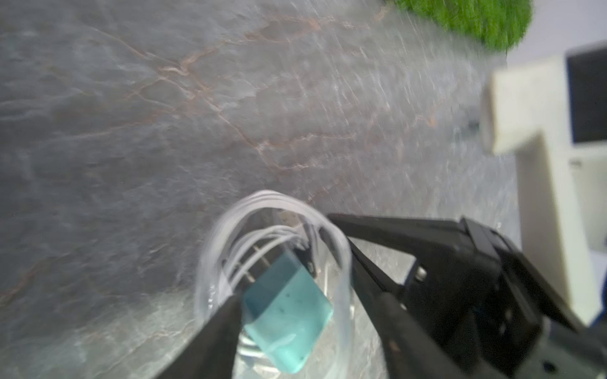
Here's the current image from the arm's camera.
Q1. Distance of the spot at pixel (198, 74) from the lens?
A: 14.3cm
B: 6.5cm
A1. A

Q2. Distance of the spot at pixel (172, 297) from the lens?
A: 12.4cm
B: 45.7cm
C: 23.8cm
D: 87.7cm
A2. A

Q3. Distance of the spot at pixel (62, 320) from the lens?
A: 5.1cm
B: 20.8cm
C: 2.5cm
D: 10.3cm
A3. D

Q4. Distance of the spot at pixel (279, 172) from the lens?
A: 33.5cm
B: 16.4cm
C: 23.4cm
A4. B

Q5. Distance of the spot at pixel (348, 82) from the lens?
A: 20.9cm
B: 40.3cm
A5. A

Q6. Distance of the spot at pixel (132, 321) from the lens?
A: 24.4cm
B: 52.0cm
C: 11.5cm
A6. C

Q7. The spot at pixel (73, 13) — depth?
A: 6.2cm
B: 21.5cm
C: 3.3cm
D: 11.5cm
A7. D

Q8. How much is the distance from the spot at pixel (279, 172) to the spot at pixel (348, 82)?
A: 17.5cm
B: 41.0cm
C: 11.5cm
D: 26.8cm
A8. C

